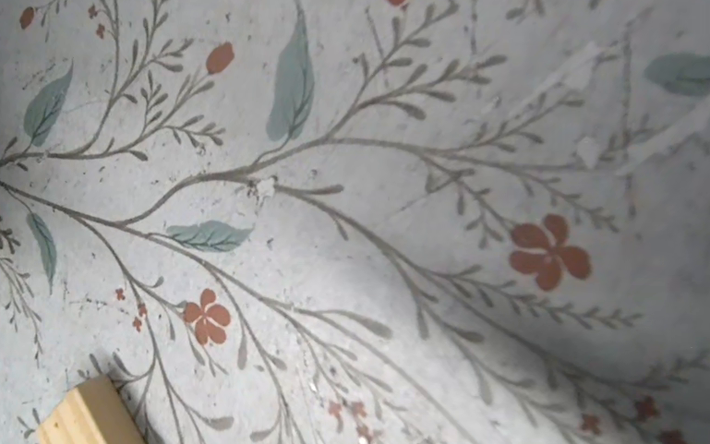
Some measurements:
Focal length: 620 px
> How much farther away does the surface at x=177, y=408 sit than the surface at x=578, y=93? (in centimeters)
4.7
> Which is the far one, the surface at x=252, y=390 or the surface at x=463, y=317?
surface at x=252, y=390
> Which is nearer to us in this shot, the surface at x=284, y=56 or the surface at x=653, y=246?
surface at x=653, y=246
> need distance the surface at x=177, y=408 to the surface at x=578, y=93
(in centimeters)
12.9
